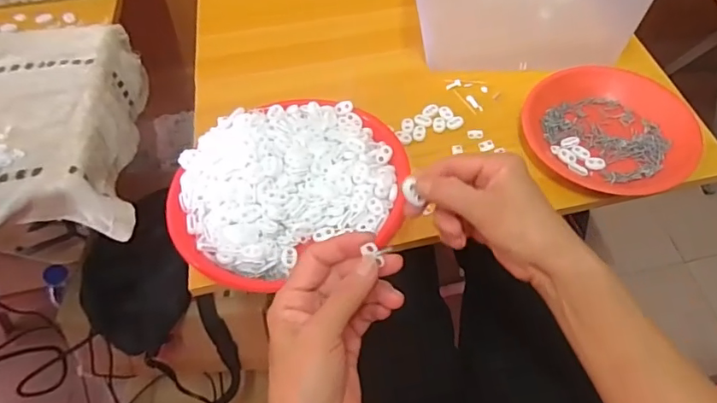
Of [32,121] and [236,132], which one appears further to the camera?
[32,121]

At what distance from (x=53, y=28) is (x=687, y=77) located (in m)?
1.157

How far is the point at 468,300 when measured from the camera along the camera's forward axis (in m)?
0.628

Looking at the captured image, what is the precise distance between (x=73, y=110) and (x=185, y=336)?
13.88 inches

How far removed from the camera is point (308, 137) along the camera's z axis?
22.05 inches

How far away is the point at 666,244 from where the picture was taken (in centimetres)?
100.2

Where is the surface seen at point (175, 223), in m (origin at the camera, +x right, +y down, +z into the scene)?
(-0.173, 0.021, 0.531)

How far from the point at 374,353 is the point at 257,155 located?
0.284 meters

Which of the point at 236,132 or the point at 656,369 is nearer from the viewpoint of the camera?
the point at 656,369

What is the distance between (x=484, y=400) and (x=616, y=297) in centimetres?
31.4

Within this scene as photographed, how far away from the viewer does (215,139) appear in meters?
0.559

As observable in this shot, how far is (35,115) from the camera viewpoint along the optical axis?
2.191ft

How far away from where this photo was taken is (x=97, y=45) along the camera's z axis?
0.732 metres

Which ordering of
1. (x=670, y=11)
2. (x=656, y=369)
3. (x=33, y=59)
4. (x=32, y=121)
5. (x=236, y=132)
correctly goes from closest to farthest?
1. (x=656, y=369)
2. (x=236, y=132)
3. (x=32, y=121)
4. (x=33, y=59)
5. (x=670, y=11)

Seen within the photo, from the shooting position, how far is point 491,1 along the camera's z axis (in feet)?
2.392

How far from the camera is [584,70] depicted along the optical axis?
0.565 metres

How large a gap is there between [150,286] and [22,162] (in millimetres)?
219

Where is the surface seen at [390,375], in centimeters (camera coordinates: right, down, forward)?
(4.4, 21.2, 62.8)

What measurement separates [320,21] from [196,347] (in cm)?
51.6

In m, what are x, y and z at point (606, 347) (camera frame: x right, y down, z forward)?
(0.173, 0.102, 0.335)

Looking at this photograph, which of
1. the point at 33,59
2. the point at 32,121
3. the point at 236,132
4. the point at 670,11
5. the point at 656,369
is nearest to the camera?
the point at 656,369

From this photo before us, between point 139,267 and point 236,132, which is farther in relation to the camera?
point 139,267

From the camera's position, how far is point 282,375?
31.5cm
